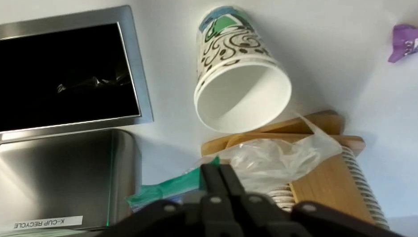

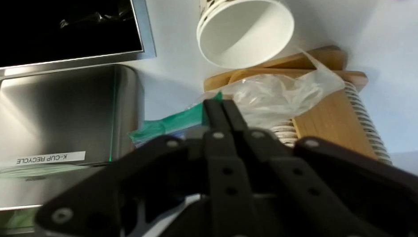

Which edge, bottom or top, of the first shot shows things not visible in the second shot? Top.
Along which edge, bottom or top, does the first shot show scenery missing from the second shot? Top.
